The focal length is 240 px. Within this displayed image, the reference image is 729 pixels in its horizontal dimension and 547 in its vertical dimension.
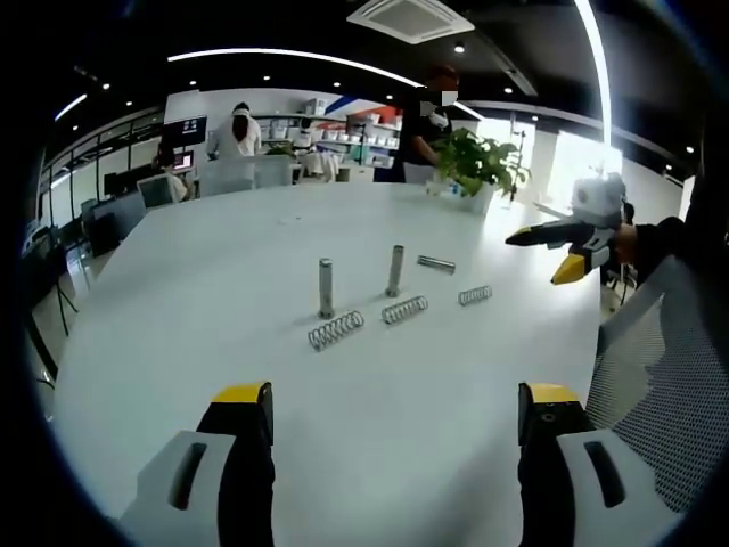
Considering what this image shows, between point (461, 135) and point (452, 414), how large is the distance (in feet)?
2.908

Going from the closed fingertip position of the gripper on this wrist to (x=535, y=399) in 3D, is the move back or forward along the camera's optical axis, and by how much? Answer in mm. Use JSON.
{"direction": "back", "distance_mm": 38}

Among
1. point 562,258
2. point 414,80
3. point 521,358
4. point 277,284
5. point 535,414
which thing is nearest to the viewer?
point 535,414

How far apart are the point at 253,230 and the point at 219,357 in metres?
0.339

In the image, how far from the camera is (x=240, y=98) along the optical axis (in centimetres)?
253.9

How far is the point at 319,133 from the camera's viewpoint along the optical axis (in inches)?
141.27

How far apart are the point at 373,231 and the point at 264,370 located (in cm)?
36.6

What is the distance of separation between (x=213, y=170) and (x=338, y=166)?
6.406 ft

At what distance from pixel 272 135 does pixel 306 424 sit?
441.9 cm

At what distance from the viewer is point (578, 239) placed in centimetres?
25.8

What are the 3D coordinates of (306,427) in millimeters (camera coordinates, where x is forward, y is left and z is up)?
(123, 50, -92)

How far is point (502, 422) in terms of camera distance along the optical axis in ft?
0.451

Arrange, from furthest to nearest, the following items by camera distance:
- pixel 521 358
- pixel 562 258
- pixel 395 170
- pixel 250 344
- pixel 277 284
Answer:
1. pixel 395 170
2. pixel 562 258
3. pixel 277 284
4. pixel 521 358
5. pixel 250 344

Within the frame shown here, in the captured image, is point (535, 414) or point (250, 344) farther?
point (250, 344)

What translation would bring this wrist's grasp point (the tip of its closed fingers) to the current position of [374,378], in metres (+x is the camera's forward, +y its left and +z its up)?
(0.053, 0.013, -0.015)

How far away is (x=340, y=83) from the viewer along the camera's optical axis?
10.664ft

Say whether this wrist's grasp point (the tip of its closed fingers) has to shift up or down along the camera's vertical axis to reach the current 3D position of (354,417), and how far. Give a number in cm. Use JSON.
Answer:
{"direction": "down", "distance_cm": 3.0}

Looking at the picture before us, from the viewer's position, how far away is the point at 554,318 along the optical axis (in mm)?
265

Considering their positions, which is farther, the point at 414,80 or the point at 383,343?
the point at 414,80

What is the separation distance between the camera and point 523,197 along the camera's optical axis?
3682mm

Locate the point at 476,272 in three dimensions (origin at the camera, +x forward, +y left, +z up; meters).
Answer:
(0.362, -0.142, 0.011)

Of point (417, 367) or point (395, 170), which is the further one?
point (395, 170)

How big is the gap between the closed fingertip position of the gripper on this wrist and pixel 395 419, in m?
0.040

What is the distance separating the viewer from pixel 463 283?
0.324m

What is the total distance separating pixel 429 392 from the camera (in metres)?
0.162

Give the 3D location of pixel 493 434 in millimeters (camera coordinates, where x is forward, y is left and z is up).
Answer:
(129, -74, -107)

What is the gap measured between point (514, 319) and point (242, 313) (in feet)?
0.988
